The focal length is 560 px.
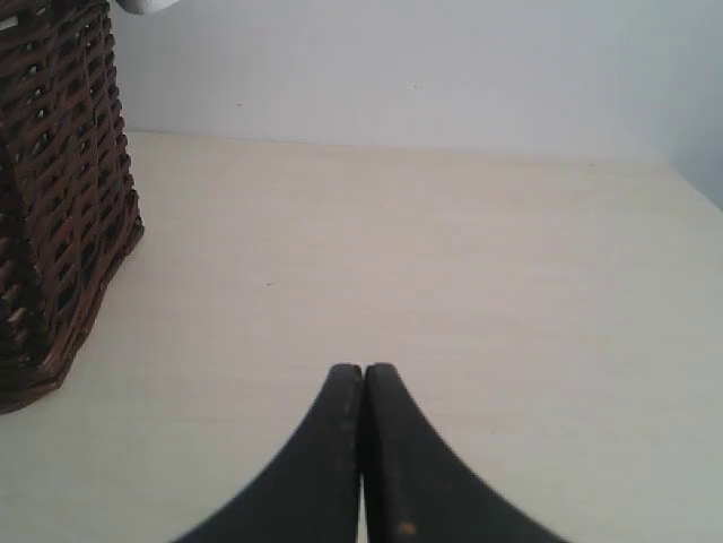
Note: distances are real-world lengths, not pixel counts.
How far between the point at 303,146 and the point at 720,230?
455 millimetres

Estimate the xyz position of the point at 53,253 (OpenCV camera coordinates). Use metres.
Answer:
(-0.180, 0.003, 0.330)

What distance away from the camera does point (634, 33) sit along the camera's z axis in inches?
24.89

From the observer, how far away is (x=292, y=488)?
7.2 centimetres

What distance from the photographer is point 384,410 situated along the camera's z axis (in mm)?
94

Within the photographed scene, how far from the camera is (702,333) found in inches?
17.08

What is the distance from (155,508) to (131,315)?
0.491ft

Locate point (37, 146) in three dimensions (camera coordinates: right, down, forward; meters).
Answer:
(-0.179, -0.057, 0.313)

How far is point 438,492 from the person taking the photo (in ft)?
0.234

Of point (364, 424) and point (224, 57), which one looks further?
point (224, 57)

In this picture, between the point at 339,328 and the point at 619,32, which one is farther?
the point at 619,32

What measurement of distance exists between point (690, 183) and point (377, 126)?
0.379 m

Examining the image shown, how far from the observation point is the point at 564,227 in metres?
0.550

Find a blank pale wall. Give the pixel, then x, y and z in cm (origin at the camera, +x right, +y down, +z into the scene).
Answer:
[452,68], at (10.8, -21.1, 65.3)

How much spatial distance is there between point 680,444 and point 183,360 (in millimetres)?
312

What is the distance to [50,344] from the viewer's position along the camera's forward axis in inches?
13.06

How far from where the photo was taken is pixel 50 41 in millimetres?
316
